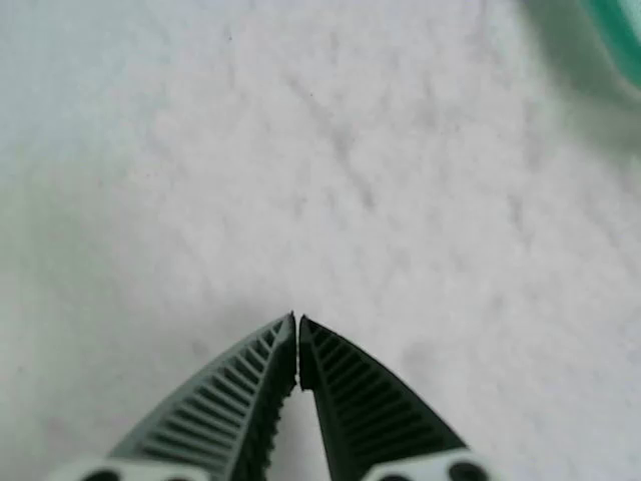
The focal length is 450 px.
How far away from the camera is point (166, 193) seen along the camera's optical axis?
0.533 ft

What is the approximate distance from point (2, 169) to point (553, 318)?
203 mm

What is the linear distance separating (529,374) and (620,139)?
77 millimetres

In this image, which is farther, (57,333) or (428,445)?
(57,333)

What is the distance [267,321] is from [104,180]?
0.08 metres

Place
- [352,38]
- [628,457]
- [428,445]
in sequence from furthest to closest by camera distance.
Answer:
[352,38], [628,457], [428,445]

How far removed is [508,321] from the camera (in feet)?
0.45

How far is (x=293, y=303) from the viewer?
0.485 feet

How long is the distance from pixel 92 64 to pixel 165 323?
10.6 centimetres

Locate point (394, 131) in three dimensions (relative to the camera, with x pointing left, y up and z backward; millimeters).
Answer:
(-24, 36, -152)

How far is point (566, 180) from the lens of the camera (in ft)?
0.46

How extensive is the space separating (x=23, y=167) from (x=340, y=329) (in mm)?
136

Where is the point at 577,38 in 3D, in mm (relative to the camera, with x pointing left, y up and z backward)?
(-82, 65, -146)

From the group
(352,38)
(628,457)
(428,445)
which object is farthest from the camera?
(352,38)

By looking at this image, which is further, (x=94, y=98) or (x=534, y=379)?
(x=94, y=98)

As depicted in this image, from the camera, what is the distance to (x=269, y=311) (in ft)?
0.49

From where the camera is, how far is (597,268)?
134 millimetres

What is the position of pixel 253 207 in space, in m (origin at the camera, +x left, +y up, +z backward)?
(0.024, 0.011, -0.156)

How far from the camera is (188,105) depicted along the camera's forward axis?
0.17 meters

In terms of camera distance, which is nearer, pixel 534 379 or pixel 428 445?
pixel 428 445

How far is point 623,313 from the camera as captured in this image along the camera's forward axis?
130 millimetres

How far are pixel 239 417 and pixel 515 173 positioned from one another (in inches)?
4.26

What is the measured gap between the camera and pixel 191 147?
164 millimetres
